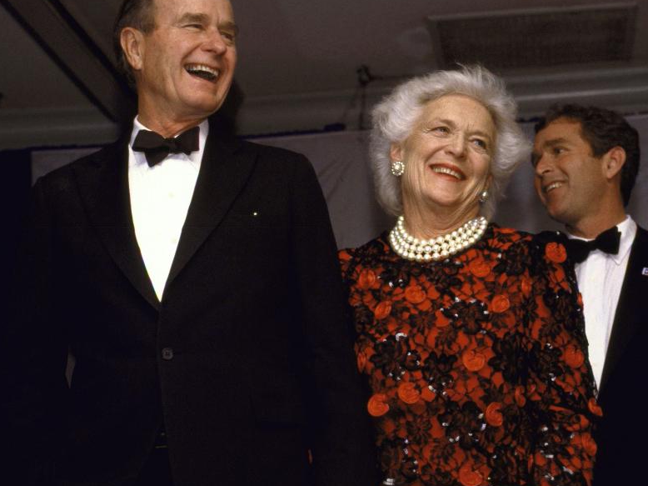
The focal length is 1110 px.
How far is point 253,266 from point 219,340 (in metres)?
0.17

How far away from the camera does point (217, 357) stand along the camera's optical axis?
220 cm

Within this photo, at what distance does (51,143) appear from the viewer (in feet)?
16.3

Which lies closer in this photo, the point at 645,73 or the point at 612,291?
the point at 612,291

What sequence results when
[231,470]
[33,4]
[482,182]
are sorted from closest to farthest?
1. [231,470]
2. [482,182]
3. [33,4]

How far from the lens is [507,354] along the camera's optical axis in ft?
8.45

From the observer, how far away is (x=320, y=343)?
2285mm

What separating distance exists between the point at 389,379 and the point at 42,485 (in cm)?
83

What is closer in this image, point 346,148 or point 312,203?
point 312,203

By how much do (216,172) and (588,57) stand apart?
258 centimetres

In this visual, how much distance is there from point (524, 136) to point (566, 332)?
0.71m

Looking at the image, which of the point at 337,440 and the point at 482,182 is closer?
the point at 337,440

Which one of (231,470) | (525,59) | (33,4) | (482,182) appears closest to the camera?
(231,470)

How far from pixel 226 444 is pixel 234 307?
0.27 meters

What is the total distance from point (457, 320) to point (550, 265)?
0.26 metres

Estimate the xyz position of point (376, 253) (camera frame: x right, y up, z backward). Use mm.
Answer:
(135, -28, -2879)

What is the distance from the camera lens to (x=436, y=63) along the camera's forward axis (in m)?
4.54

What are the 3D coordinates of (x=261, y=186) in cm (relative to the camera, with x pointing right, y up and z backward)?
(-13, 12, -236)

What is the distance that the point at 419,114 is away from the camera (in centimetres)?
304

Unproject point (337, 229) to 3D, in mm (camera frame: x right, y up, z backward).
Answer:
(57, 55, -4566)

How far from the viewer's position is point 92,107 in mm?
4884

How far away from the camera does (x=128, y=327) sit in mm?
2217

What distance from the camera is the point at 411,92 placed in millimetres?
3082
